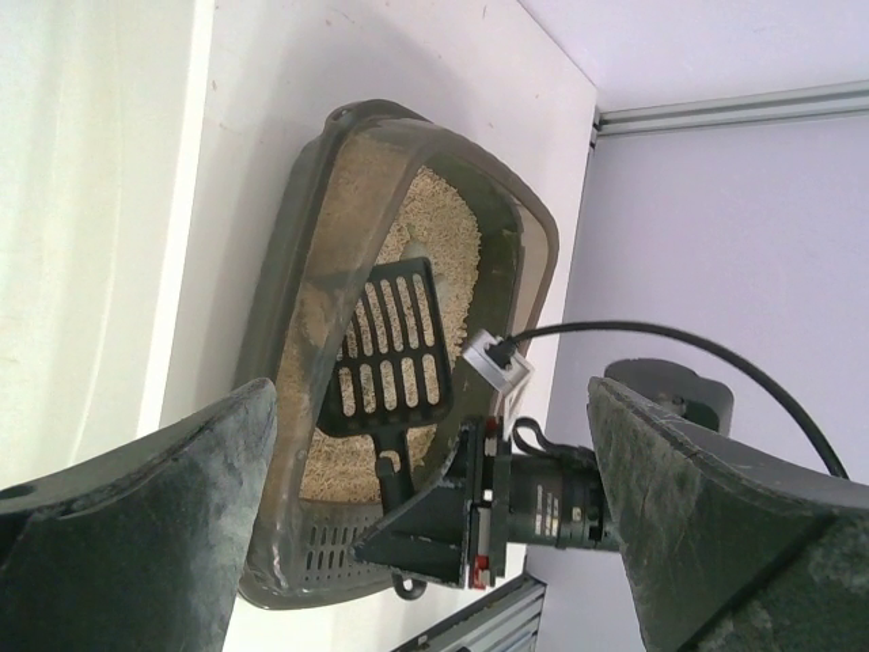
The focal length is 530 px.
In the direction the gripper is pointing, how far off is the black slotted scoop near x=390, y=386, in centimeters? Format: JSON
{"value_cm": 12.4}
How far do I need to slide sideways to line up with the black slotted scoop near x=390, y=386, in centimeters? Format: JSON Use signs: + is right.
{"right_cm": -3.1}
